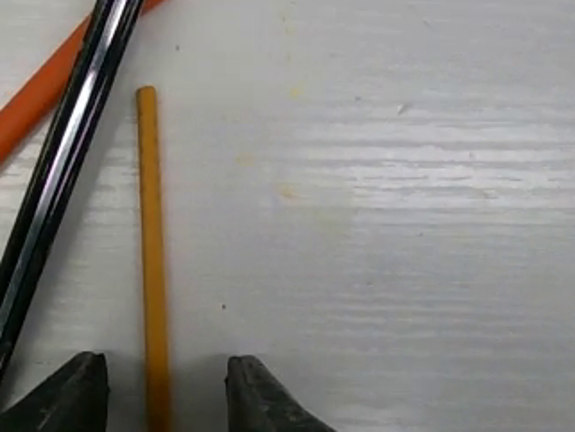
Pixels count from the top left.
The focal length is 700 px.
Check whether the distance from the camera to the point at (x=212, y=425) exceeds 0.1 m. Answer yes or no.
=> Yes.
The point at (x=443, y=203) — depth? Round it.
=> The point at (x=443, y=203) sits about 0.16 m away.
depth from camera for the point at (x=380, y=336)
Round it.
=> Estimated at 0.15 m.
Can you tell how far the point at (x=230, y=423) is from the camera? Round it.
=> 0.14 m, roughly.
What depth would a depth sensor at the camera report for the point at (x=543, y=103)? Round it.
=> Depth: 0.16 m.
How far is the point at (x=212, y=425) away from the point at (x=230, y=423)? Round it.
=> That's roughly 0.01 m.
Find the distance between the point at (x=325, y=13) and the camera. Round it.
=> Approximately 0.15 m.
What's the depth of the point at (x=145, y=346) in this frame? Round it.
=> Looks like 0.15 m.
